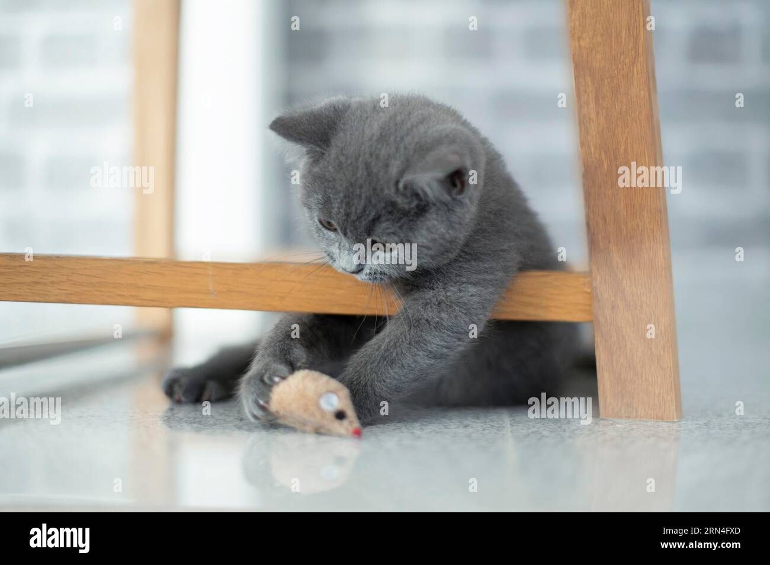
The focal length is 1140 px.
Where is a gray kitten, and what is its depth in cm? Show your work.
Position in the image: (443, 289)
Opposite edges: (366, 419), (443, 105)
Span in the image = √((443 - 366)² + (419 - 105)²) = 323 px
True span ≈ 15.4 cm
Distance from the camera = focal length · true span / span in the image = 1140 · 15.4 / 323 = 54.4 cm
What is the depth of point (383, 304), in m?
0.562
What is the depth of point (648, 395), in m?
0.553
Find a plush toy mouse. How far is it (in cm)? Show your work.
Position in the image: (314, 405)
Opposite edges: (272, 389), (361, 425)
Span in the image = √((361 - 272)² + (425 - 389)²) = 96 px
True span ≈ 4.3 cm
Distance from the camera = focal length · true span / span in the image = 1140 · 4.3 / 96 = 51.1 cm
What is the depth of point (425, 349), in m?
0.535
